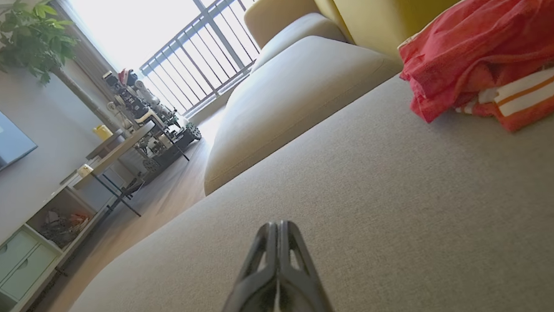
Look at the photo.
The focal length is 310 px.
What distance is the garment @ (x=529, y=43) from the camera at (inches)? 9.3in
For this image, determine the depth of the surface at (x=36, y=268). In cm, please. 205.4cm
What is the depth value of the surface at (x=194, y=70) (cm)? 416.5cm
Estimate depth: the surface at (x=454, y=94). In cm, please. 26.6cm
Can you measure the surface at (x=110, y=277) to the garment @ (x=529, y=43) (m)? 0.635m
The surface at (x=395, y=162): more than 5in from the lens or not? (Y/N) Y
